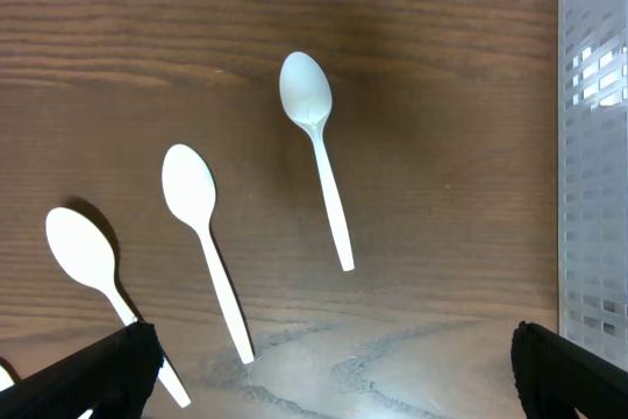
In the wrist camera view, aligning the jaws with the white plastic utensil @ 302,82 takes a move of 2 centimeters to the left and 3 centimeters up.
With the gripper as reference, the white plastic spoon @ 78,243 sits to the left.
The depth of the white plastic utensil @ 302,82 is 28 centimeters.
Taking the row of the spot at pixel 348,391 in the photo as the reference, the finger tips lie above it.
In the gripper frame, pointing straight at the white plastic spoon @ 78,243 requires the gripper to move down.
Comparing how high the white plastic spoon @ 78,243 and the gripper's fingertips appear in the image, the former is higher.
